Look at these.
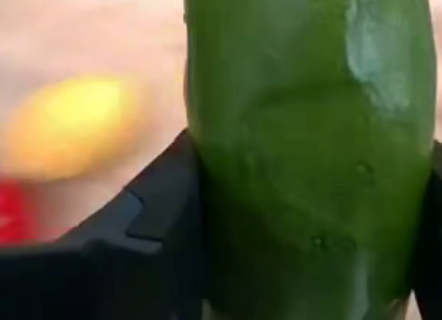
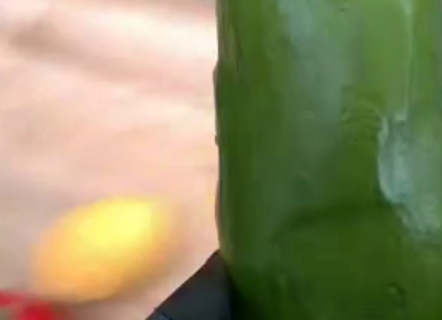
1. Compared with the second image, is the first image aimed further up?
No.
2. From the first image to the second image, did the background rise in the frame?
No.
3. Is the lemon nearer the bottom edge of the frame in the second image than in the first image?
Yes.
